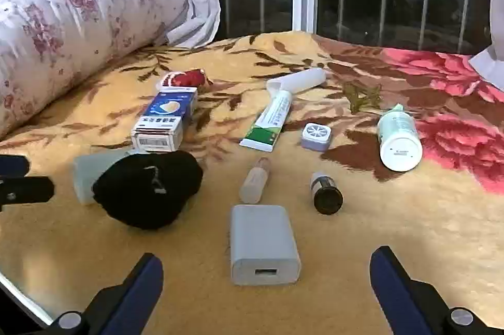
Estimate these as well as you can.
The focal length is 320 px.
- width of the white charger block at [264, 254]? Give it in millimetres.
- approximately 37 millimetres
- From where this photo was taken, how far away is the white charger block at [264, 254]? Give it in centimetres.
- approximately 17.0 centimetres
